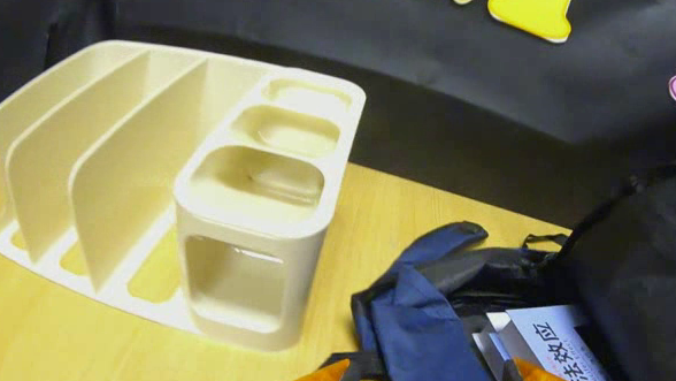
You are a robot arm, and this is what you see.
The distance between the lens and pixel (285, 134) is 324 millimetres.
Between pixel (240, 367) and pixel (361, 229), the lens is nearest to pixel (240, 367).
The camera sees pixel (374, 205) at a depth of 528 millimetres.
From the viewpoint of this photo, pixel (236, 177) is 275 millimetres away.
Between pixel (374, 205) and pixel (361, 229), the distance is 78 millimetres.
